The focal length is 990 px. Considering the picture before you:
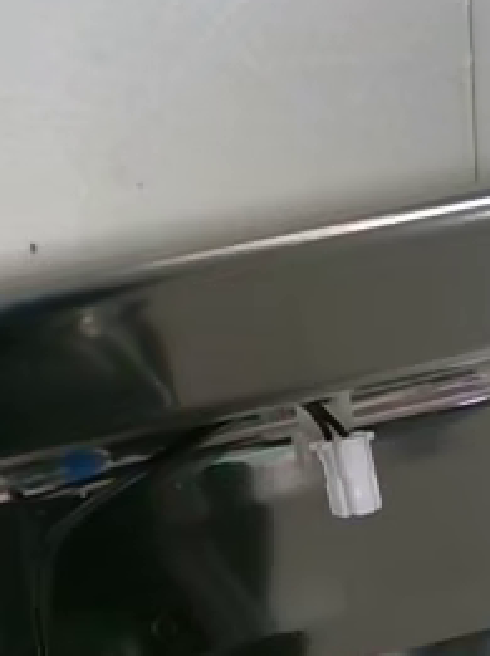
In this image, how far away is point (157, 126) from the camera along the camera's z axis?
9.5 centimetres

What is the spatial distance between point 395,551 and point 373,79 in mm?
51

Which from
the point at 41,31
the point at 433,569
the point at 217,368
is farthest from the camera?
the point at 433,569

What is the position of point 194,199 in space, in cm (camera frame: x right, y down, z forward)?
(-0.5, -1.2, 9.7)

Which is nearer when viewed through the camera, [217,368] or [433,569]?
[217,368]

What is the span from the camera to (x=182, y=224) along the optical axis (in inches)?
3.85

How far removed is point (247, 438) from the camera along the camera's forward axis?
0.338 ft

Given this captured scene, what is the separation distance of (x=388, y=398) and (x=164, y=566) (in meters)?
0.030

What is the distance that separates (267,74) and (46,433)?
4.5 centimetres

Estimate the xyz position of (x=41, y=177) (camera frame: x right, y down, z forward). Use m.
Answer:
(-0.019, -0.014, 0.093)

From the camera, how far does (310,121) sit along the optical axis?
0.323 ft

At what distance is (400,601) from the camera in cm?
11.5

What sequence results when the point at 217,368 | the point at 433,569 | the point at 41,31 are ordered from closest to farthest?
the point at 217,368, the point at 41,31, the point at 433,569

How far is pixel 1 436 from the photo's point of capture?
6.6cm

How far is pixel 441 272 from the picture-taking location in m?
0.071

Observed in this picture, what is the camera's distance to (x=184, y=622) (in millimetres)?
107

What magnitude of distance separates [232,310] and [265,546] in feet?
0.155

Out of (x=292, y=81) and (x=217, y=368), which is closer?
(x=217, y=368)

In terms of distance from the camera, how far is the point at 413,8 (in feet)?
0.323

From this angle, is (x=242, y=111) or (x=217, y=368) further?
(x=242, y=111)

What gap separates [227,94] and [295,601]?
55mm

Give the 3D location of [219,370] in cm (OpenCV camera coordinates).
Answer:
(-0.2, 0.3, 6.9)
